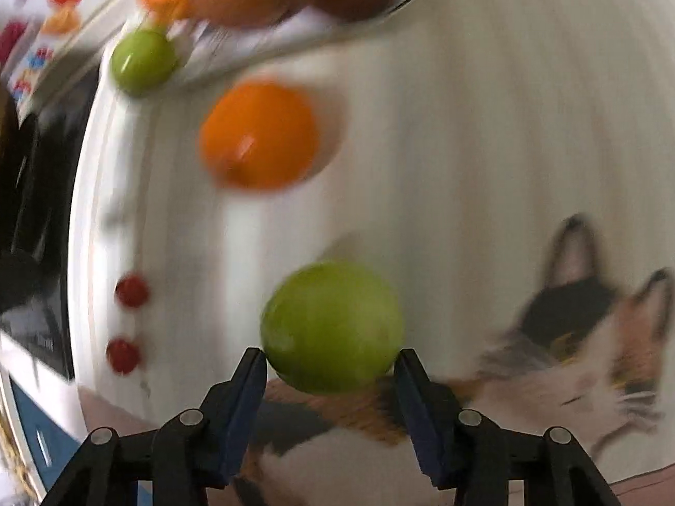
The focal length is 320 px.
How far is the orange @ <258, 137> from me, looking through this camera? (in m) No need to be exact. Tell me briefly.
The camera is separated from the orange @ <258, 137> by 0.13 meters.
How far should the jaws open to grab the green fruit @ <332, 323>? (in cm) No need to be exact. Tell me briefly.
To grasp the green fruit @ <332, 323>, the gripper must open about 6 centimeters.
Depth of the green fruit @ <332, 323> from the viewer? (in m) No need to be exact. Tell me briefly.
Seen from the camera, the green fruit @ <332, 323> lies at a depth of 0.11 meters.
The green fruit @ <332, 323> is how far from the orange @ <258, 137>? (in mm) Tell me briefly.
A straight line from the orange @ <258, 137> to the green fruit @ <332, 323> would be 87 millimeters long.
